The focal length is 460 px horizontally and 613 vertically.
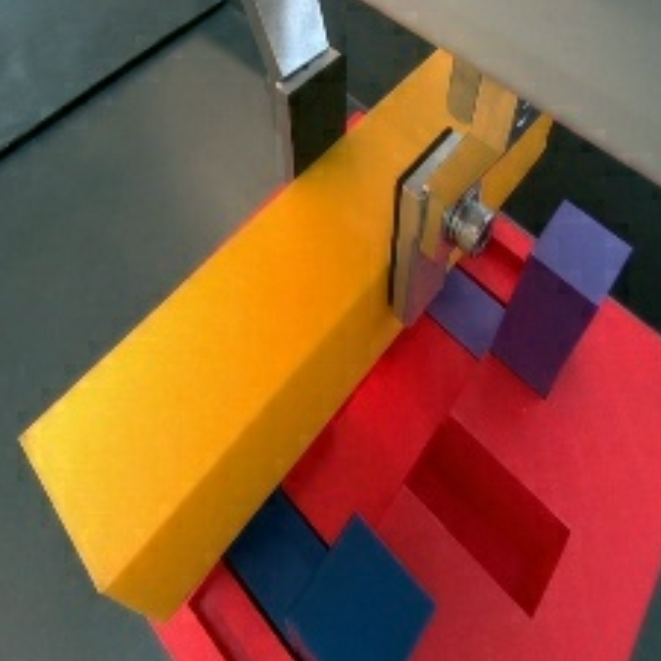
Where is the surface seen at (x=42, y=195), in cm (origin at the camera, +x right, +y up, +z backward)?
(-21.5, 7.6, -34.4)

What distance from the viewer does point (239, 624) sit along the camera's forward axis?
0.180m

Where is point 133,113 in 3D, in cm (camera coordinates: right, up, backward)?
(-16.3, 13.5, -38.2)

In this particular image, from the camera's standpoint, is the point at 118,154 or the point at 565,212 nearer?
the point at 565,212

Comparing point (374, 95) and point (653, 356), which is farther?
point (374, 95)

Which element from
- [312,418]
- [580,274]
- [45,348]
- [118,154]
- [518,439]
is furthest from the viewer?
[118,154]

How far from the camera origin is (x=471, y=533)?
0.758ft

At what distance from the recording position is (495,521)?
227mm

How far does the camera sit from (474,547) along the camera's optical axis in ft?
0.747

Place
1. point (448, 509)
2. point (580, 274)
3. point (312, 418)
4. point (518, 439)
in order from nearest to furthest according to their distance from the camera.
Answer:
point (312, 418), point (580, 274), point (518, 439), point (448, 509)

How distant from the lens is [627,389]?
21.3 cm

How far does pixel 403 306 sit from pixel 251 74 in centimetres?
33.5

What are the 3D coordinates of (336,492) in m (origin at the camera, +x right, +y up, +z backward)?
(0.003, -0.054, -0.203)

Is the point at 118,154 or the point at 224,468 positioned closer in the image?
the point at 224,468

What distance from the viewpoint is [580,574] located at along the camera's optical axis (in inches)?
7.03

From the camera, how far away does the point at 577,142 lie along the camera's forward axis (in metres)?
0.273

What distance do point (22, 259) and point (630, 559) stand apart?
377 mm

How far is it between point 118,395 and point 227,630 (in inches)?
4.20

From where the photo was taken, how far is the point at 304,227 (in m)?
0.131

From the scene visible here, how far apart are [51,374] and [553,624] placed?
285 mm

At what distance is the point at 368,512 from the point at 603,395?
4.67 inches

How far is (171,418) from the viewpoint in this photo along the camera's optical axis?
0.105 m

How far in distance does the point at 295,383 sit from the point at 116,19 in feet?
1.289
